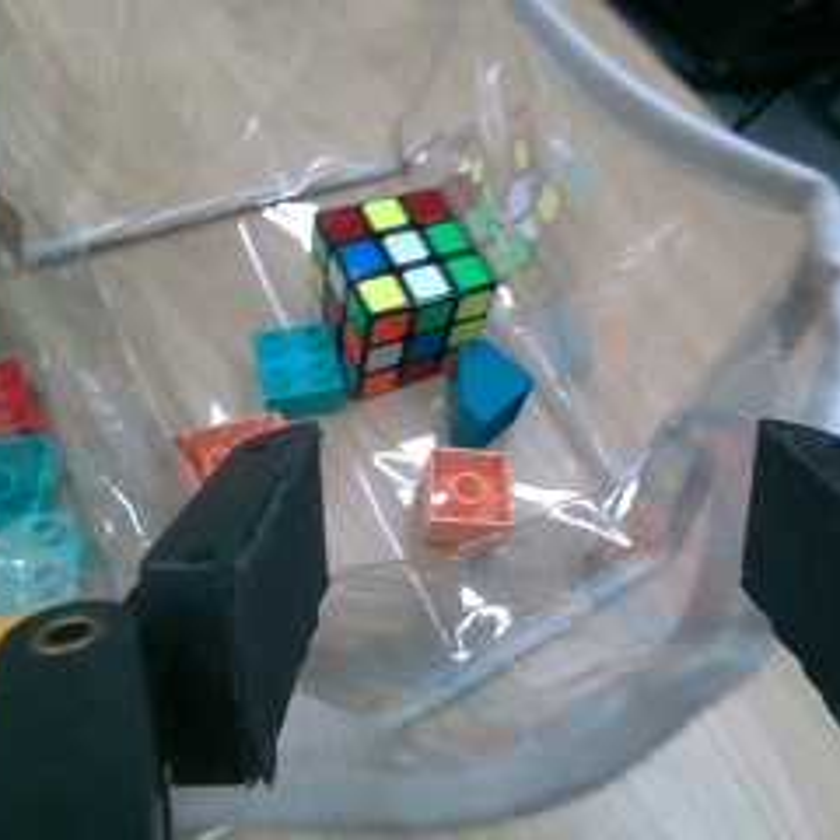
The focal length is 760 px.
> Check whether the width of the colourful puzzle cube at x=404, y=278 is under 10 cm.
Yes
